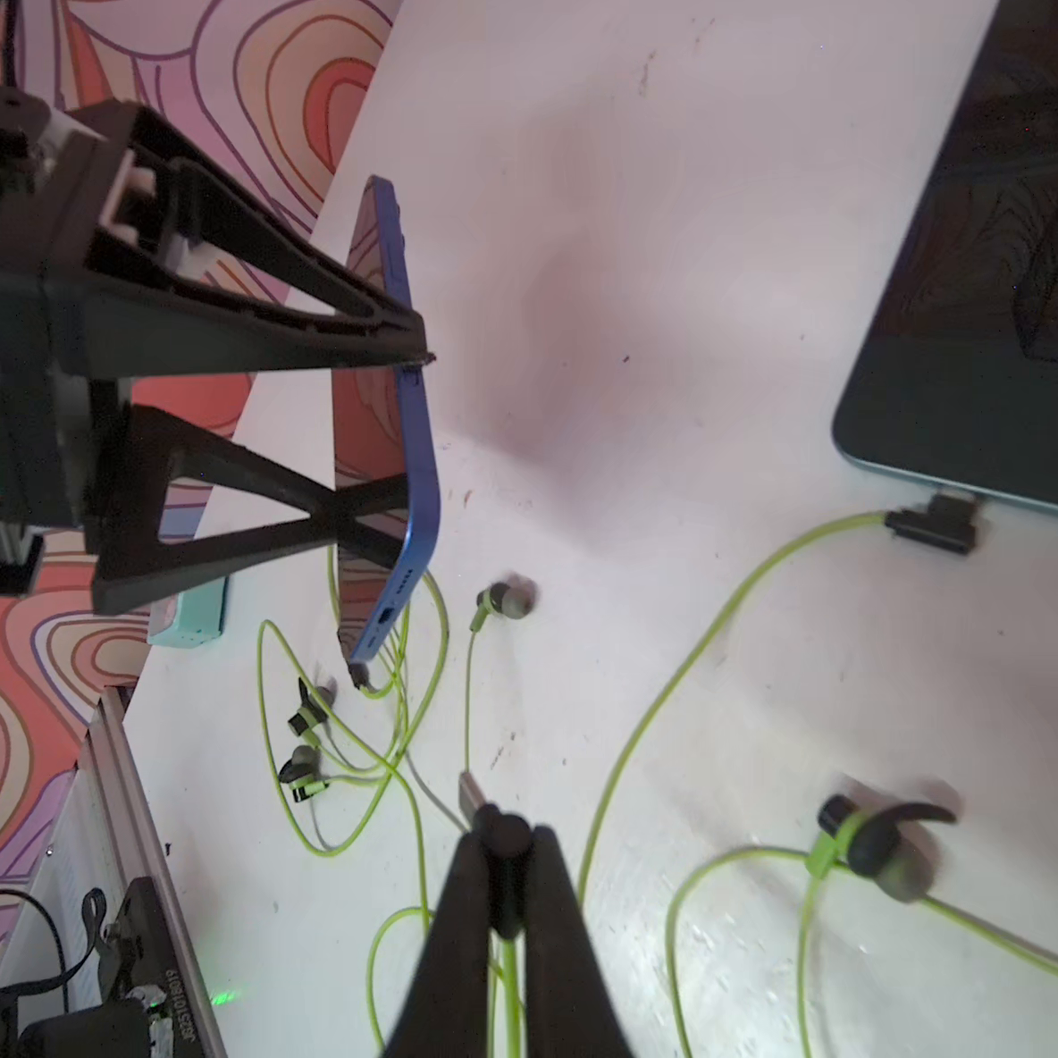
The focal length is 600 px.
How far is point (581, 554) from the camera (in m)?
0.239
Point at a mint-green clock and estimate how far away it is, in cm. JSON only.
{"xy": [191, 623], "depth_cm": 41.5}
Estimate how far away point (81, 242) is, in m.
0.110
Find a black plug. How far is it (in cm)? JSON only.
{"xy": [936, 528], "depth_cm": 15.8}
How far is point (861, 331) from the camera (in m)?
0.188
